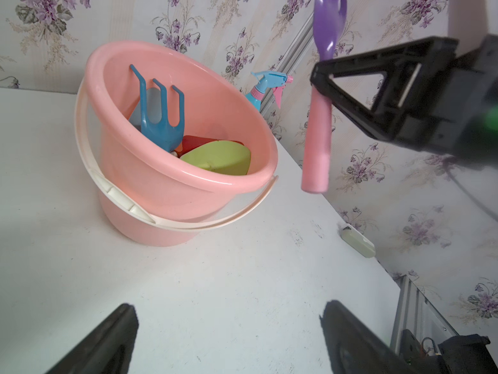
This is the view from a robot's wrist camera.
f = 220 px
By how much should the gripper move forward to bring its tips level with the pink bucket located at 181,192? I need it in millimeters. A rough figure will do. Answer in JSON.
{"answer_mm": 110}
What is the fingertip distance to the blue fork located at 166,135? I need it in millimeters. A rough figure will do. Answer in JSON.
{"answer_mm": 234}
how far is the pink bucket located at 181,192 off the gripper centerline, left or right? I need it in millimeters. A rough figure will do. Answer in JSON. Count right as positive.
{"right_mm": -45}
